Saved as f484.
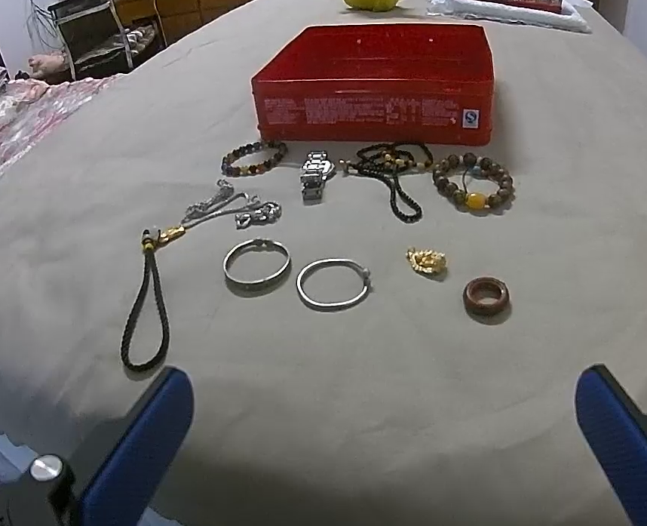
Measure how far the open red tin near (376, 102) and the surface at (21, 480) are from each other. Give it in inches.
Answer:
16.9
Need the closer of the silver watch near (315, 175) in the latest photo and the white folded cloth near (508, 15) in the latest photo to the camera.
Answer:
silver watch
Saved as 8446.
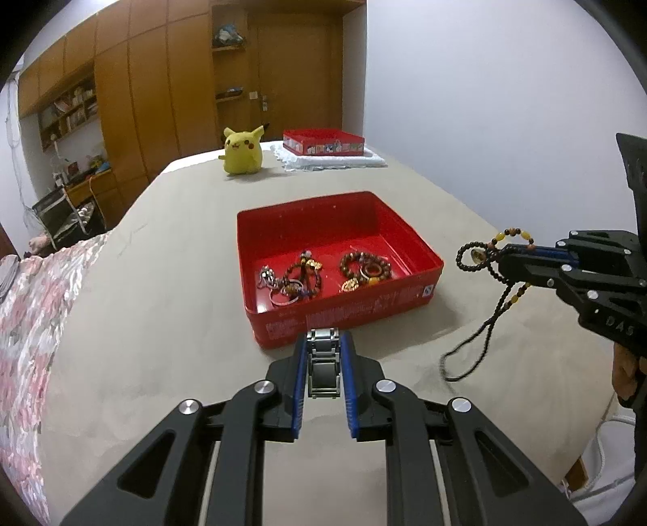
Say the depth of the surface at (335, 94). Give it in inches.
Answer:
89.6
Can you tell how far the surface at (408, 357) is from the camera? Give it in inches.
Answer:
10.7
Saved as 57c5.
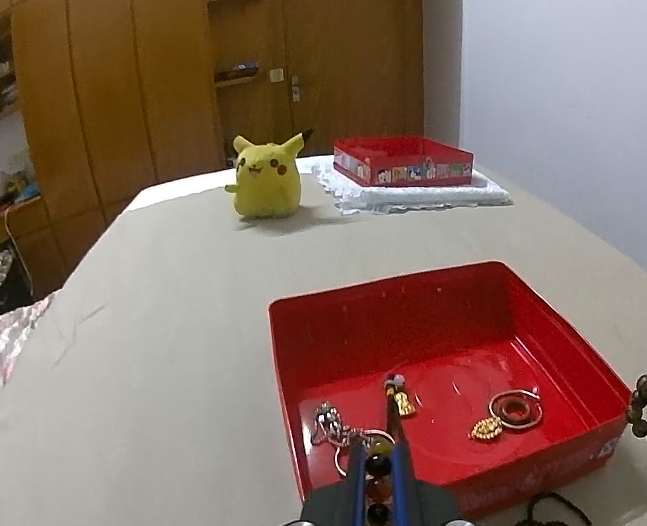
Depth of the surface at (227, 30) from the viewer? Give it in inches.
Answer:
79.4
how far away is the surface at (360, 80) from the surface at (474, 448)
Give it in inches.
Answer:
107.4
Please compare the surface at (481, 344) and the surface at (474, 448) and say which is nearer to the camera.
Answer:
surface at (474, 448)
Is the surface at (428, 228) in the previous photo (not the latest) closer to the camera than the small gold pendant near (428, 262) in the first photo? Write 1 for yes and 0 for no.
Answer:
0
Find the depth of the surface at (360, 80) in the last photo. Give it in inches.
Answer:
103.0
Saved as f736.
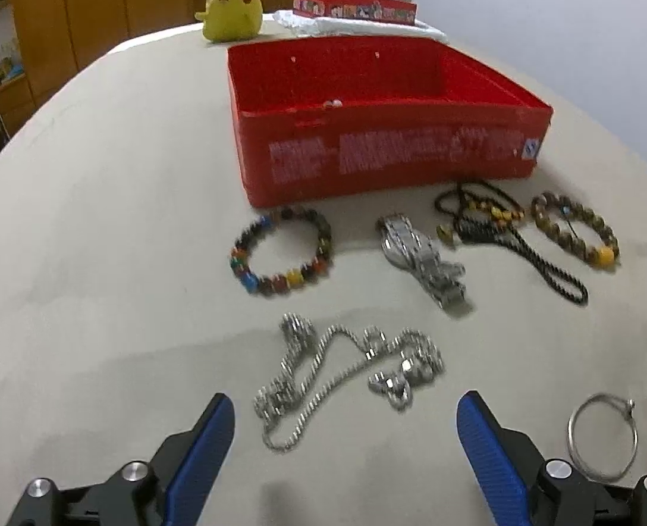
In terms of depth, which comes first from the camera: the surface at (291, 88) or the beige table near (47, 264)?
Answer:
beige table near (47, 264)
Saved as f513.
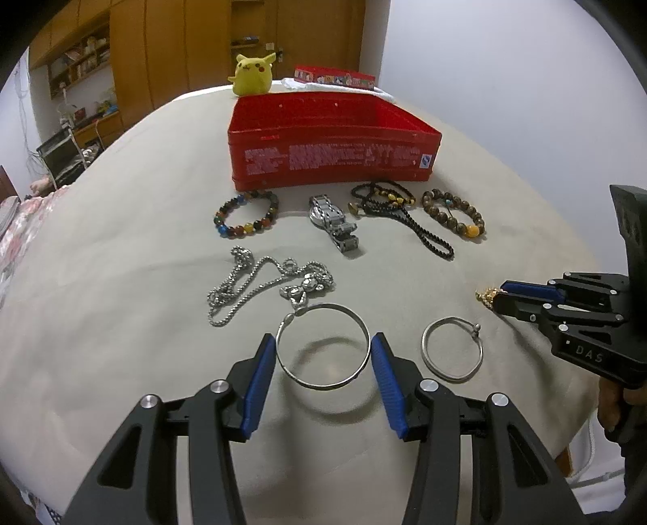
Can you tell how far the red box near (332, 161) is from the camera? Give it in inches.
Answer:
9.6
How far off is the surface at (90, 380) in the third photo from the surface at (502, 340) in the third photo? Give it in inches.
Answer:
18.6
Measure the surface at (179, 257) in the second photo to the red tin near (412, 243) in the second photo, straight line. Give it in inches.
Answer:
16.2
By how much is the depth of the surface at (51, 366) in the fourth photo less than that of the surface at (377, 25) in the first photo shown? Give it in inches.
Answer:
16.9
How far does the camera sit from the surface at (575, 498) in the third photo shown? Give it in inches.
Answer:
8.8
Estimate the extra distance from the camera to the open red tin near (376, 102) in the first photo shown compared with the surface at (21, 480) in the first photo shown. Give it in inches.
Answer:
14.5
